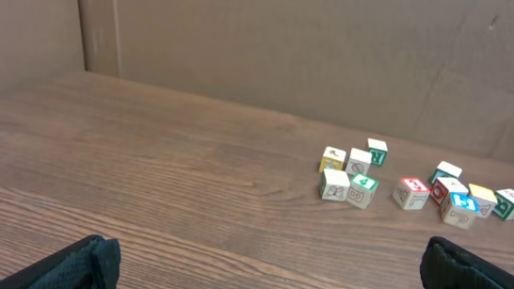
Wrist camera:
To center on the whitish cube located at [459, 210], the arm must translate right.
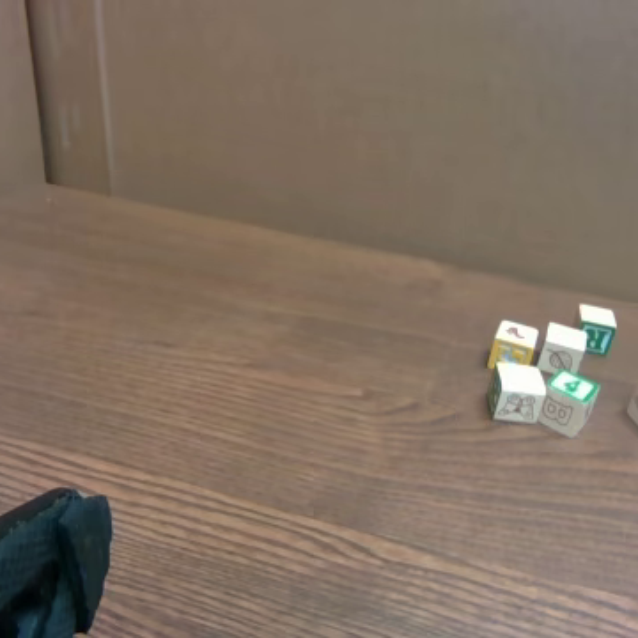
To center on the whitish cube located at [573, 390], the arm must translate right.
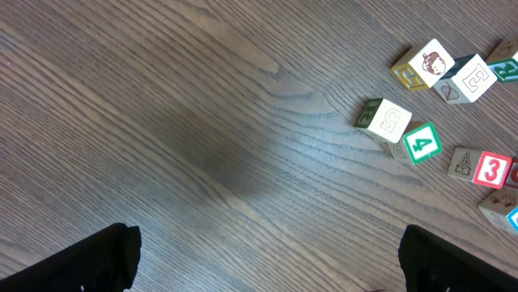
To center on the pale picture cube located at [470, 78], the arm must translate right.
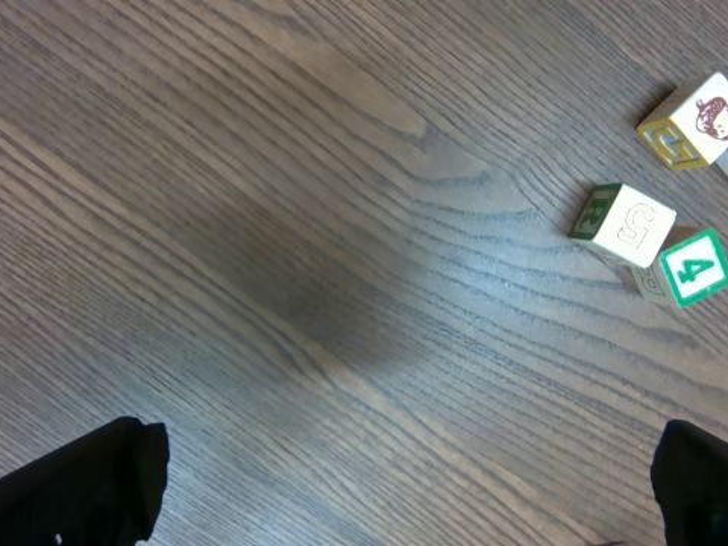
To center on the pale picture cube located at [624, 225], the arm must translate right.
